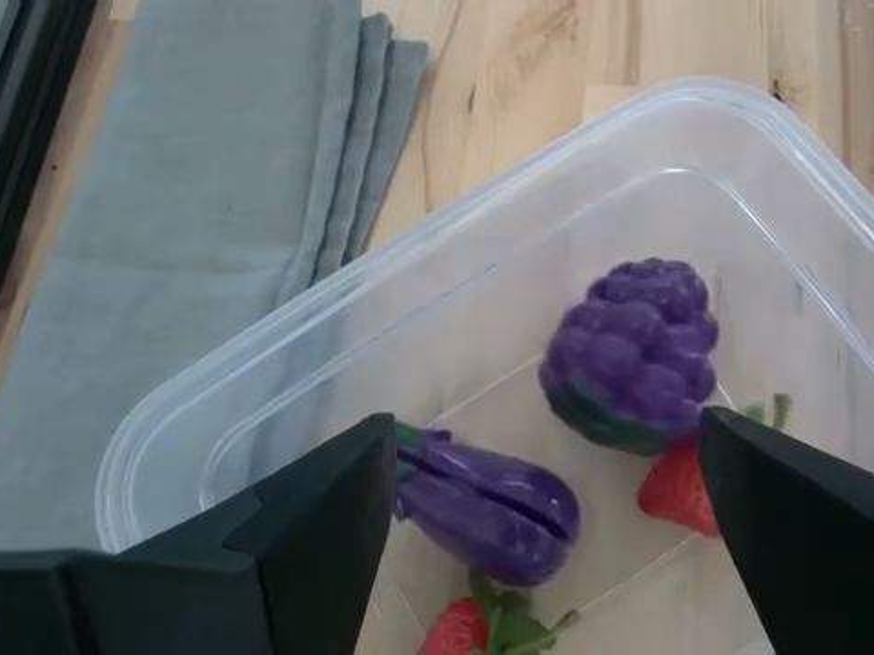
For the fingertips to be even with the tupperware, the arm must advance 9.1 cm.
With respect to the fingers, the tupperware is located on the right.
